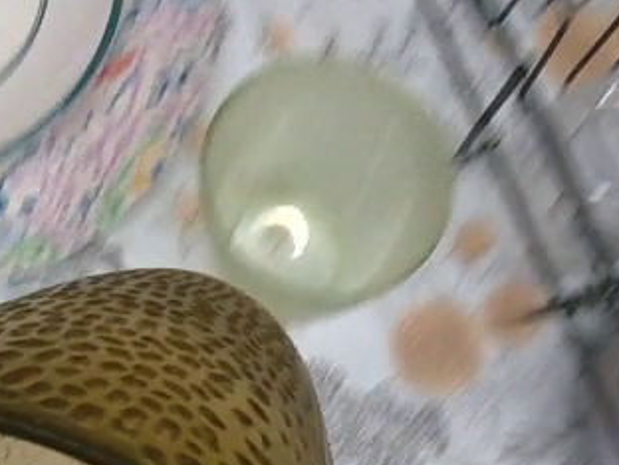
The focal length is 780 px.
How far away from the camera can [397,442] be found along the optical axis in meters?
0.34

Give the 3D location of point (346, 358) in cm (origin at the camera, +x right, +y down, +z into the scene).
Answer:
(1.6, 5.6, 34.1)

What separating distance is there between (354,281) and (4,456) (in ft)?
0.43

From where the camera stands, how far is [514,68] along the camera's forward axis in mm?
393

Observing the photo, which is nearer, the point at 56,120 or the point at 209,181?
the point at 209,181

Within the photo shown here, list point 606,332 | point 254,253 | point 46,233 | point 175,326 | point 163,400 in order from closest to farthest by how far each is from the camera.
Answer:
point 163,400 < point 175,326 < point 254,253 < point 46,233 < point 606,332

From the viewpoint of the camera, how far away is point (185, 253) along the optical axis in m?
0.34

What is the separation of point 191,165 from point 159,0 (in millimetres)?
74

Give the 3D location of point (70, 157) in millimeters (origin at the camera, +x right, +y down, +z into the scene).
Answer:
(-101, -31, 329)

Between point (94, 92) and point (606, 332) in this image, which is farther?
point (606, 332)

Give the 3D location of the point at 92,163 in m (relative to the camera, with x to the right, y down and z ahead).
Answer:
(-0.092, -0.029, 0.329)

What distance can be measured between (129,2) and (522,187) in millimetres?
201

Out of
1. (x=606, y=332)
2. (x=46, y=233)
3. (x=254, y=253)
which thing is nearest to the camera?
(x=254, y=253)

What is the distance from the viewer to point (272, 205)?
0.23 metres

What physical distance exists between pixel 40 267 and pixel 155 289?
23.6 cm

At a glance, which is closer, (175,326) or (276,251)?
(175,326)

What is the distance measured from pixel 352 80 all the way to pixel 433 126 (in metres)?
0.03

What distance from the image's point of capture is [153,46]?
0.35 metres

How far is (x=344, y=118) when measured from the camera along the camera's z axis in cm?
24.6

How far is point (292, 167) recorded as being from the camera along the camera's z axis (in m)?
0.24

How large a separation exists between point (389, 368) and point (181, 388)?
0.27 meters

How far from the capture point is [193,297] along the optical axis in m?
0.11

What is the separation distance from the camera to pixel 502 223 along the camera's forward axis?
1.217ft
